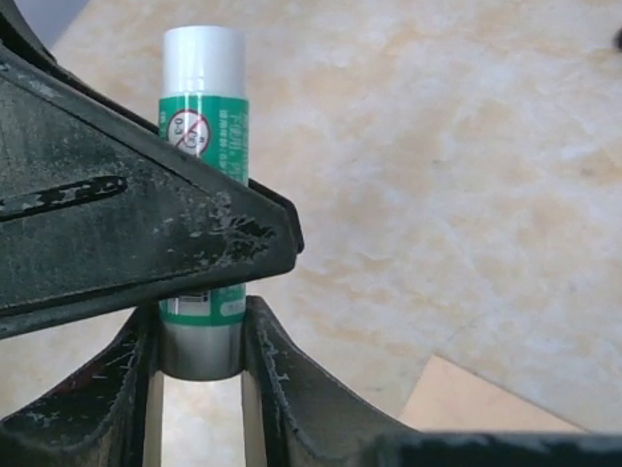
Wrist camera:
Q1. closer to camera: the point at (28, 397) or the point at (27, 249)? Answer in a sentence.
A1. Of the point at (28, 397) and the point at (27, 249), the shallower in depth is the point at (27, 249).

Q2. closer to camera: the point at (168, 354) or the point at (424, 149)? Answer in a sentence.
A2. Of the point at (168, 354) and the point at (424, 149), the shallower in depth is the point at (168, 354).

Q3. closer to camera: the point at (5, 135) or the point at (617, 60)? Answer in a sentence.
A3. Of the point at (5, 135) and the point at (617, 60), the shallower in depth is the point at (5, 135).

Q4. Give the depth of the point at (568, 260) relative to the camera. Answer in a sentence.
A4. Seen from the camera, the point at (568, 260) lies at a depth of 0.412 m.

